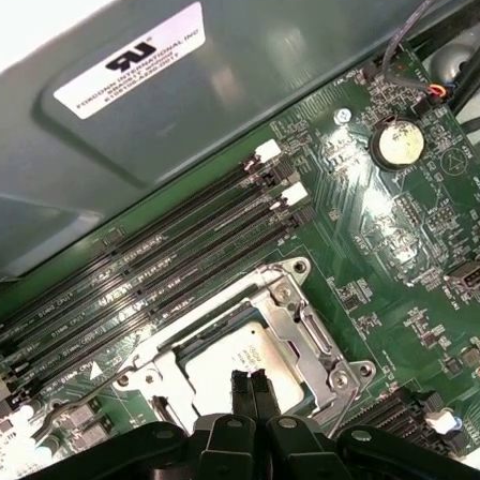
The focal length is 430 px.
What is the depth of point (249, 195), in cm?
18.9
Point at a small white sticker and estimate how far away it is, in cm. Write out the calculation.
Pixel: (175, 38)
Opposite edges: (67, 106), (202, 21)
Span in pixels = √((202 - 67)² + (106 - 21)²) = 160 px
Real span ≈ 3.0 cm
Distance from the camera = focal length × real span / span in pixels = 430 × 3.0 / 160 = 8.1 cm
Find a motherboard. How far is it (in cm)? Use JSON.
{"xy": [346, 254], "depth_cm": 19.5}
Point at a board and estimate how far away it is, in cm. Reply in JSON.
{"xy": [383, 241], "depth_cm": 19.5}
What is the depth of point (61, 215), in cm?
16.3
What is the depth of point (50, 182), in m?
0.111
